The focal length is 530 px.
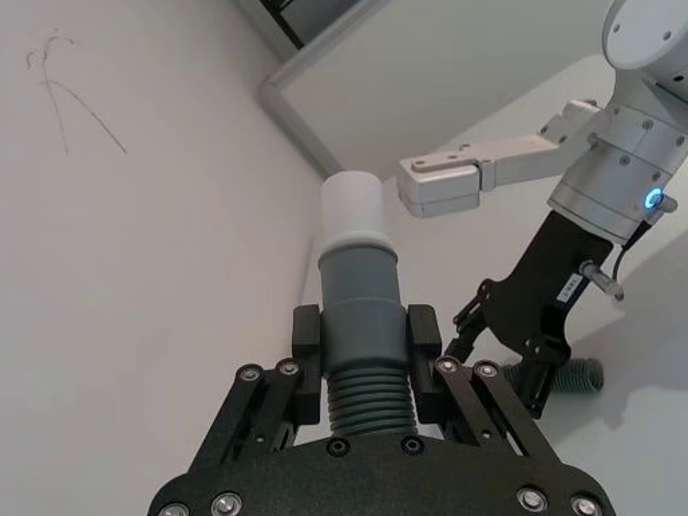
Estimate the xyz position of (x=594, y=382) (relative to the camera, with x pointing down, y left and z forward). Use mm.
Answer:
(95, -191, 396)

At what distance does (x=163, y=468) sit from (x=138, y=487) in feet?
0.106

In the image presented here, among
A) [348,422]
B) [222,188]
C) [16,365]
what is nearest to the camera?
[348,422]

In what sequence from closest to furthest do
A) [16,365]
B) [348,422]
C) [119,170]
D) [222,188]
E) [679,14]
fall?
[348,422]
[679,14]
[16,365]
[119,170]
[222,188]

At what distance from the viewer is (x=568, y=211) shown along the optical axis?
330 millimetres

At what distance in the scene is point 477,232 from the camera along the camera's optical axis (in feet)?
2.146

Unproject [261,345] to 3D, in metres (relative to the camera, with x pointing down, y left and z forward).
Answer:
(0.101, 0.095, 0.608)

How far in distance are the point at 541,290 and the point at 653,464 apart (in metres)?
0.130

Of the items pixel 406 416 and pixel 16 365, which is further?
pixel 16 365

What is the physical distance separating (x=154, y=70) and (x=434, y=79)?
435 millimetres

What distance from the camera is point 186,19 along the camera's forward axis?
75.2 cm

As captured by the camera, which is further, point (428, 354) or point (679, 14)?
point (679, 14)

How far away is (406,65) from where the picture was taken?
2.755 feet

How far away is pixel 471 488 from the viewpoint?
0.348ft

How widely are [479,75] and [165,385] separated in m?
0.661

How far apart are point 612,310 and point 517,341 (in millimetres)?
162

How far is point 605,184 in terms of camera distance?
12.40 inches

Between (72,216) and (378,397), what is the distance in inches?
14.91

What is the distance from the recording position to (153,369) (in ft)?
1.524

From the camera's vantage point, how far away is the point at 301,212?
83.2 cm

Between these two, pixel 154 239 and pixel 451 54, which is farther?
pixel 451 54

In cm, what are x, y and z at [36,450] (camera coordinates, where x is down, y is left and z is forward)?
(12.6, 20.0, 33.9)

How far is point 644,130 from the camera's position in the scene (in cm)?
30.1
